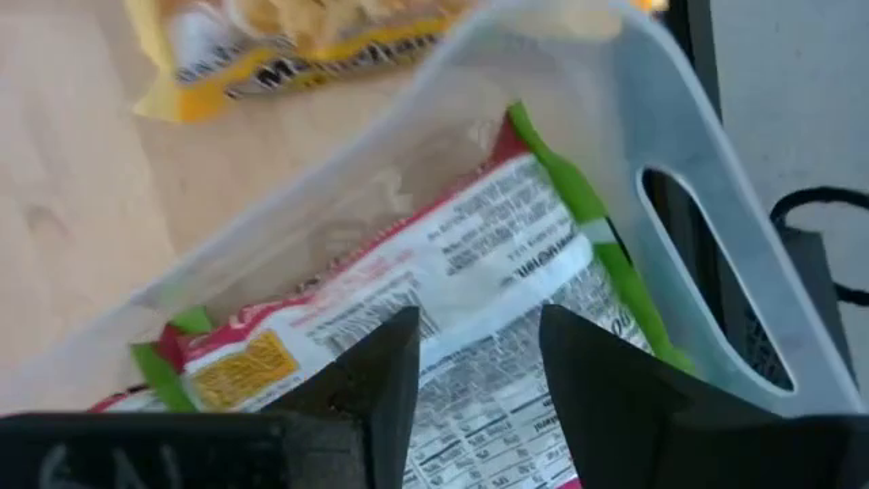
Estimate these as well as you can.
Question: What distance along the pointing axis separates the jaws from the yellow packet?
A: 136 millimetres
B: 25 millimetres
C: 77 millimetres
D: 44 millimetres
Answer: B

Question: Which way should the end effector shift to line up with the yellow packet, left or right?
A: left
B: right
Answer: A

Question: Which vertical way does the arm shift, in its camera's picture, to aim straight at the yellow packet?
A: up
B: down
Answer: A

